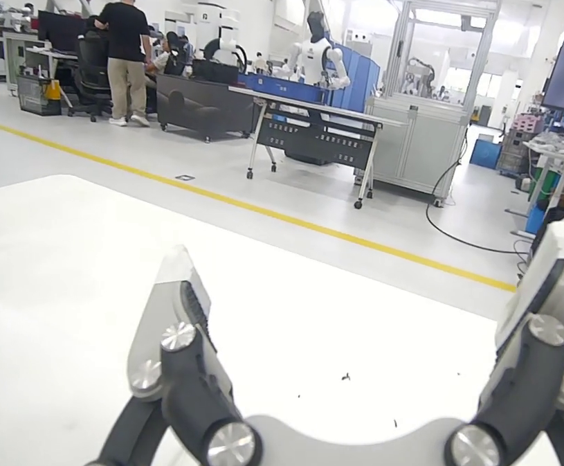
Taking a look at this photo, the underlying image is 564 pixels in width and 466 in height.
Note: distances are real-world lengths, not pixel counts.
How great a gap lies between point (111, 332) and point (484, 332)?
18.54 inches

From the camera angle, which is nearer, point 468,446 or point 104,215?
point 468,446

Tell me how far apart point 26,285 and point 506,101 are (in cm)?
672.0

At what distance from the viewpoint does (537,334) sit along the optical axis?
67mm

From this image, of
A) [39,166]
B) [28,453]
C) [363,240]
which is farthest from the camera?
[39,166]

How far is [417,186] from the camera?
313.1cm

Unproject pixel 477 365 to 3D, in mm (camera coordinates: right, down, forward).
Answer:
(242, 165, 374)

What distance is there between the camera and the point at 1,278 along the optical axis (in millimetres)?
464

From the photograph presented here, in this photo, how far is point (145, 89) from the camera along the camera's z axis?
4.476 meters

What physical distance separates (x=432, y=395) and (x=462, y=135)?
3.112 m

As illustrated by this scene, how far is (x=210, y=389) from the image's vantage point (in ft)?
0.250

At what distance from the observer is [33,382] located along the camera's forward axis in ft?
1.098

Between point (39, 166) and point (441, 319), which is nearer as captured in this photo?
point (441, 319)

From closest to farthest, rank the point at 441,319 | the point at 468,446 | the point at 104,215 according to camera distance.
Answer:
the point at 468,446 < the point at 441,319 < the point at 104,215

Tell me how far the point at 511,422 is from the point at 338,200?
2.871 metres

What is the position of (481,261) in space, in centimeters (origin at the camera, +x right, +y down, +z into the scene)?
(137.9, 19.7, 208.1)

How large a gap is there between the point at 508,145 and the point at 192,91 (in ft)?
16.065

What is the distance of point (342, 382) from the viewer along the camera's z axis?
1.150ft

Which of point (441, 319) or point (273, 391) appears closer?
point (273, 391)

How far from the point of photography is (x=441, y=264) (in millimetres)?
1989

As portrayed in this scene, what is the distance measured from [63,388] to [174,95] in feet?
14.059

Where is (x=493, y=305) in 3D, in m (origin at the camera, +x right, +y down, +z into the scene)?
(1.139, 0.395, 1.613)

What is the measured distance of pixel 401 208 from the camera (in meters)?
2.909
